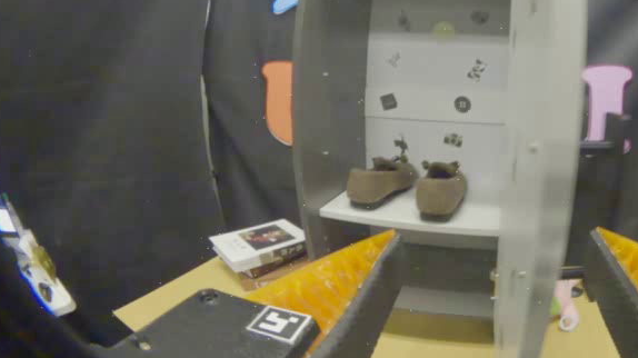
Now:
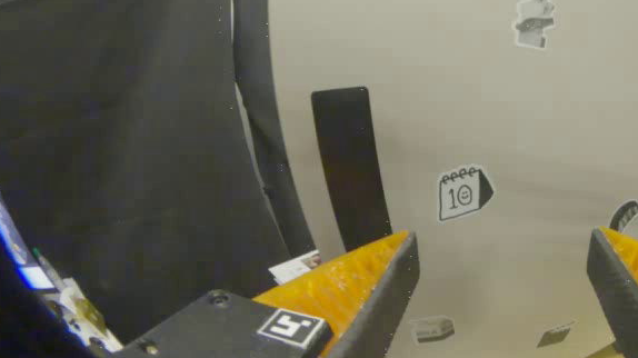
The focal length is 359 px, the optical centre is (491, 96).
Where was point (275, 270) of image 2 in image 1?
[214, 240]
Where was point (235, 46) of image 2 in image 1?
[206, 41]
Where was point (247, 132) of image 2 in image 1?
[205, 119]
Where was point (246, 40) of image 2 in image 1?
[216, 37]
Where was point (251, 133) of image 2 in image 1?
[209, 121]
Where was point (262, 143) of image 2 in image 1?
[217, 131]
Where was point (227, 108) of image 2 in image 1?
[191, 95]
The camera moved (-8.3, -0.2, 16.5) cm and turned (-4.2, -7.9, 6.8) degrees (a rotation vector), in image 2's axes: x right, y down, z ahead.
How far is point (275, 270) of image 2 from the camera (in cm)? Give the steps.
Match in image 1: (214, 240)
Lens distortion: too large to triangulate
Depth ≈ 62.3 cm
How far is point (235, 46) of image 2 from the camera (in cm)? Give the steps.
Match in image 1: (206, 41)
Lens distortion: too large to triangulate
Depth ≈ 96.2 cm
